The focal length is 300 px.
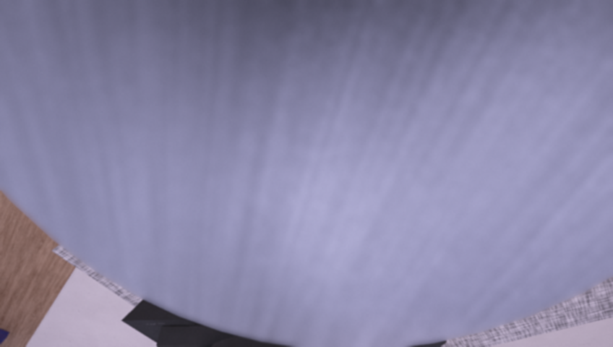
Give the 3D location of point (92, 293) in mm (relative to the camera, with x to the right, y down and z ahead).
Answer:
(-187, 104, 259)

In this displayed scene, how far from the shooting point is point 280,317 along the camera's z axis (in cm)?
2.6

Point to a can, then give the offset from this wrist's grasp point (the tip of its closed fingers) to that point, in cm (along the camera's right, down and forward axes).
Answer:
[319,157], offset (0.3, -1.4, -11.8)

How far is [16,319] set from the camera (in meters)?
1.900

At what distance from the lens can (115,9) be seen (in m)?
0.014

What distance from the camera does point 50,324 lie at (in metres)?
0.292

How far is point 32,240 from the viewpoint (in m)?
1.485

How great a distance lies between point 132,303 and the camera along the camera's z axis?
259 mm

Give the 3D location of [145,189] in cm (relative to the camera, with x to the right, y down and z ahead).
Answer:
(-1.0, 0.1, 1.9)

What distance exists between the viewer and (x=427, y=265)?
2.1 cm

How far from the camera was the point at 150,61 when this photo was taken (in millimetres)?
15
